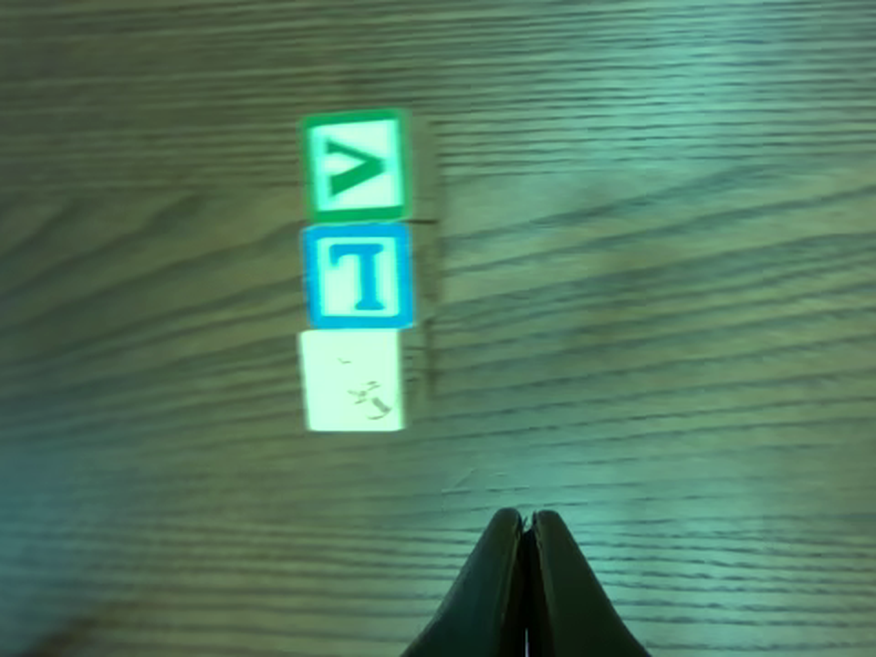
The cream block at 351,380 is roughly 1.2 inches across.
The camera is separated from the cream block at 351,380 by 6.8 inches.
